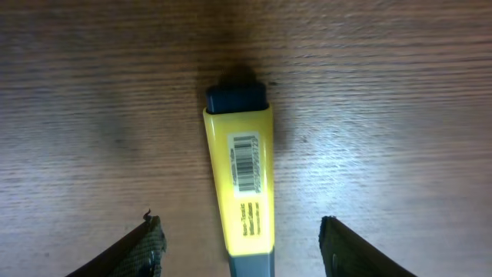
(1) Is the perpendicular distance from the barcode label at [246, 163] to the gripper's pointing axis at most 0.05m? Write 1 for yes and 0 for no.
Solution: 1
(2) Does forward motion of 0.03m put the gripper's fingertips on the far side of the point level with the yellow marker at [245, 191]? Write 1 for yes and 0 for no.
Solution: 1
